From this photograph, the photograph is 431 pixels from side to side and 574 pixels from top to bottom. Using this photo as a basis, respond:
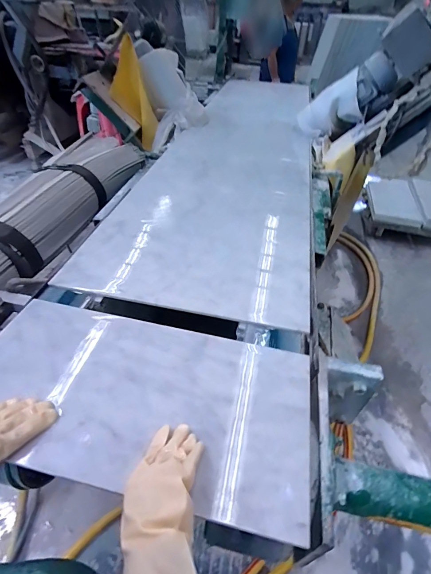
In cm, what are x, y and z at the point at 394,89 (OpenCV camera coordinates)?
(72.2, -79.6, 128.1)

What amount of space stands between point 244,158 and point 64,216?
69.9 centimetres

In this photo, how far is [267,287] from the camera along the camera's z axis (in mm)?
754

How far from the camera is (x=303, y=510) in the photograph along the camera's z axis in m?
0.426

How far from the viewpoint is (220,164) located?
1.181m

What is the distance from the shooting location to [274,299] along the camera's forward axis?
0.731 metres

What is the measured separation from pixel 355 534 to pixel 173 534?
3.314 ft

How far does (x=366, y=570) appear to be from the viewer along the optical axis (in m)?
0.979

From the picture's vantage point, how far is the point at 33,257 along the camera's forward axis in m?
1.026

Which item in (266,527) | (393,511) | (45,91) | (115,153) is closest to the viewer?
(266,527)

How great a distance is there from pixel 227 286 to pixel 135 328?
239 millimetres

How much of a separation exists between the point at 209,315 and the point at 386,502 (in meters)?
0.461

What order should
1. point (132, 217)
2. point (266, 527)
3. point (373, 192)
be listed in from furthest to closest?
point (373, 192)
point (132, 217)
point (266, 527)

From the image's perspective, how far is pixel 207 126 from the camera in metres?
1.474

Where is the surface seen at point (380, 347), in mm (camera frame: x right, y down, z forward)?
(808, 294, 1555)

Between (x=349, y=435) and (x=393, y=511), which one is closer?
(x=393, y=511)

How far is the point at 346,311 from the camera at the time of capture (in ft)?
5.566

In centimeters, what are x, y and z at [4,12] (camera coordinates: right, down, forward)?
(-93.3, -121.2, 140.3)

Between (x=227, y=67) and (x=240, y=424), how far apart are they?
91.90 inches

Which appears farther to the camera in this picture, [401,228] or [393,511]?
[401,228]

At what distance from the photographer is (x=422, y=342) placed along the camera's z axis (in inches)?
62.02

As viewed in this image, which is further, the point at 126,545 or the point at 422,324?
the point at 422,324

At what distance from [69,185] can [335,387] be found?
102.7 centimetres
